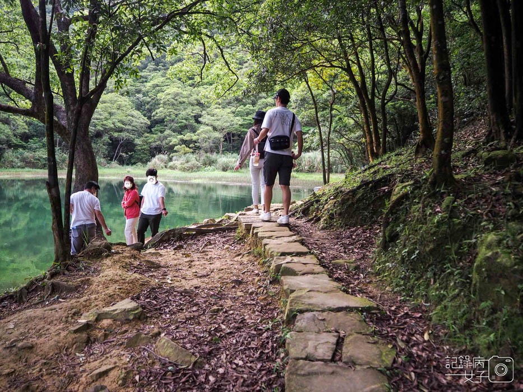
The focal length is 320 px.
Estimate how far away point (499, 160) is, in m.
3.07
